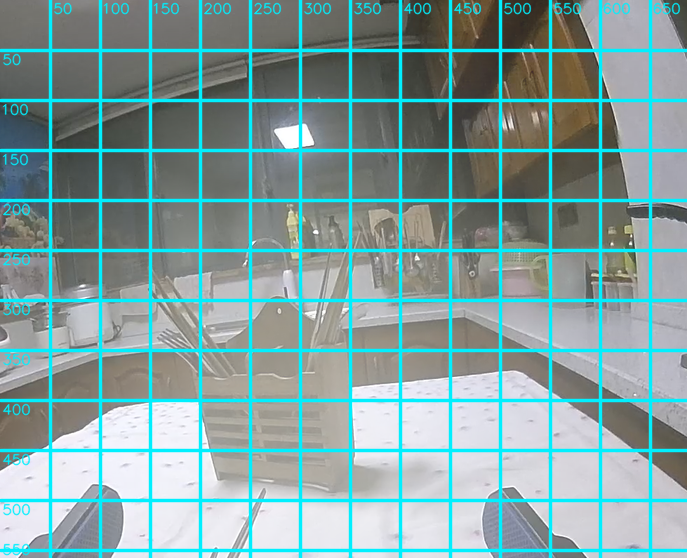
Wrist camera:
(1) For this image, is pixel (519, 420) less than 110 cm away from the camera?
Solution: yes
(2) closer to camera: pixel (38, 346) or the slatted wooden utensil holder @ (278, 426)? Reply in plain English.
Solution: The slatted wooden utensil holder @ (278, 426) is in front.
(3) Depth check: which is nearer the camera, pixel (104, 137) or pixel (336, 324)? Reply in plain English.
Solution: I'd say pixel (336, 324).
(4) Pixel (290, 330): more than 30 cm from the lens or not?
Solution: yes
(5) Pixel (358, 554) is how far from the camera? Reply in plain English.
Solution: Looks like 26.1 cm.
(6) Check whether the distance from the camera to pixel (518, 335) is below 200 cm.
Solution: yes
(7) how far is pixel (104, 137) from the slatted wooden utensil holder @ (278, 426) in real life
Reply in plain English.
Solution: It comes to 256.4 cm.
